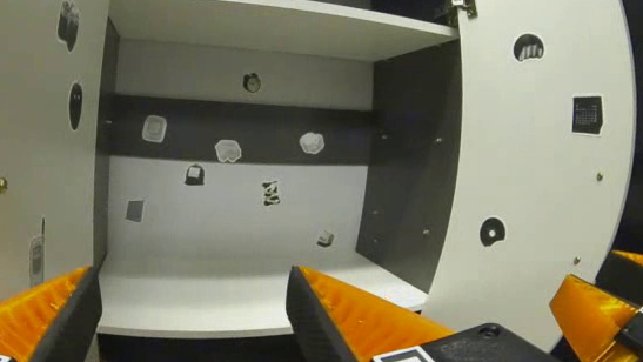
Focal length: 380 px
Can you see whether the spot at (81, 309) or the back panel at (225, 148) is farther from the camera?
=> the back panel at (225, 148)
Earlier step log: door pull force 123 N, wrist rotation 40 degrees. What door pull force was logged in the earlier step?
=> The logged door pull force was 123 N.
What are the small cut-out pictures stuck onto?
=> The inside of a cabinet and its doors
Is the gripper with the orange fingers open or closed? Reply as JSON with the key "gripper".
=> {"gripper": "open"}
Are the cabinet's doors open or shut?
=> Open
